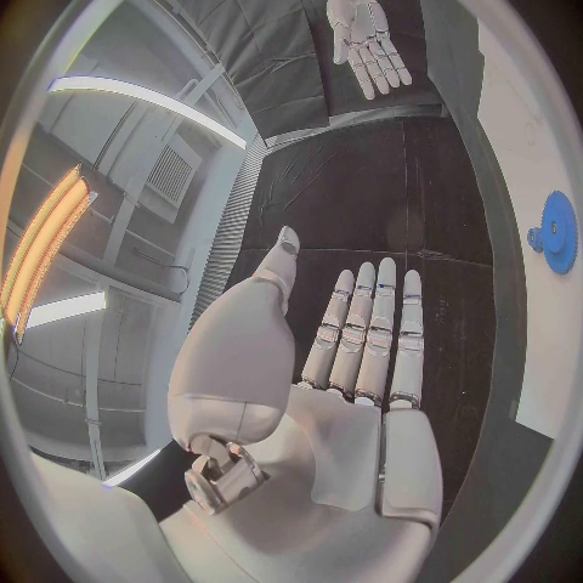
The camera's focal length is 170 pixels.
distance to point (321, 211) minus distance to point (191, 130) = -704 millimeters
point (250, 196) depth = 1256 millimeters
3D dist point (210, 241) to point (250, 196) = 497 millimeters
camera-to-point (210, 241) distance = 1375 millimeters
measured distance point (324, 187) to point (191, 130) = 2103 millimeters
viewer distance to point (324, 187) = 866 millimeters
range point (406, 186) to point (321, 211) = 450 millimeters
